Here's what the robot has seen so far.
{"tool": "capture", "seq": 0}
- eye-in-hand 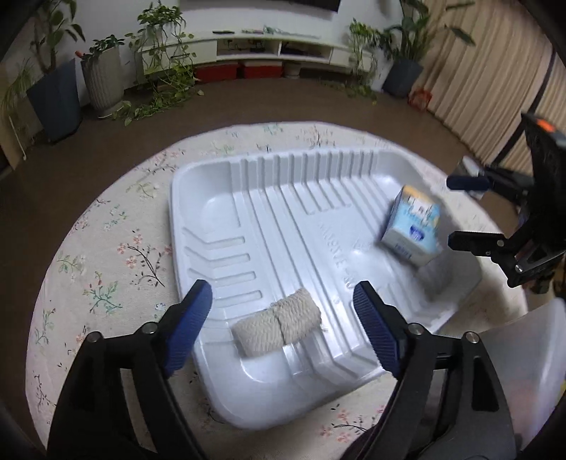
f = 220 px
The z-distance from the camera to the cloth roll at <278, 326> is 126 mm.
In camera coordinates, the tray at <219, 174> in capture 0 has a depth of 180 mm.
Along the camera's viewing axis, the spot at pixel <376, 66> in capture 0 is 1613 mm out.
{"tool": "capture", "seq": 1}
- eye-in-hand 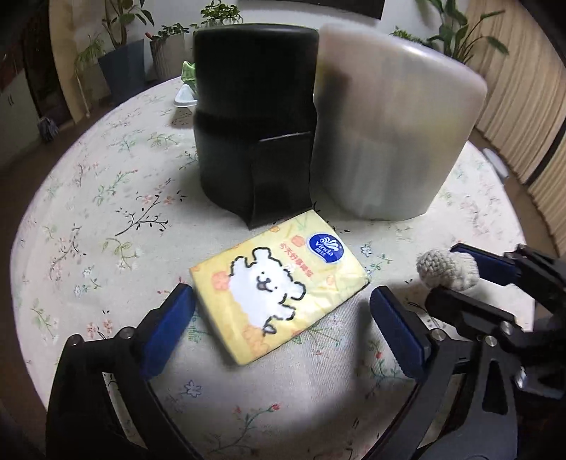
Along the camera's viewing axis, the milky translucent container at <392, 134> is 94 mm out.
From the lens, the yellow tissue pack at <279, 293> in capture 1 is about 93 mm away.
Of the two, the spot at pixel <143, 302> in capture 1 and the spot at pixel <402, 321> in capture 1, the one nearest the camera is the spot at pixel <402, 321> in capture 1.
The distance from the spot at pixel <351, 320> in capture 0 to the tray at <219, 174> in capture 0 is 160 mm.
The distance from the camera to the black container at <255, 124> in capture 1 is 97 mm.
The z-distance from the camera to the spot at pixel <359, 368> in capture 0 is 117 mm.
